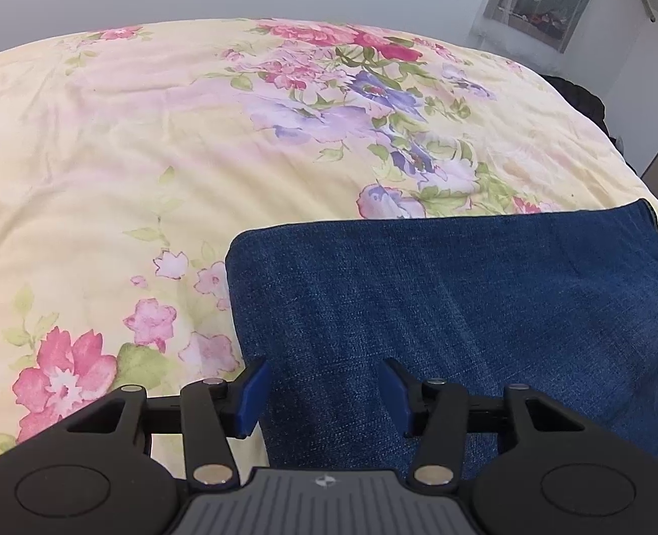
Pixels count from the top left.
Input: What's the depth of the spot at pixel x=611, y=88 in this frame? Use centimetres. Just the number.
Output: 213.3
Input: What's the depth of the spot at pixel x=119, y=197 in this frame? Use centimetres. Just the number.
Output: 25.0
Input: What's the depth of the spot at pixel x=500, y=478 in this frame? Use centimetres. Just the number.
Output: 5.5
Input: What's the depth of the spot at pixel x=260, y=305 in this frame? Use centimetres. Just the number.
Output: 19.9
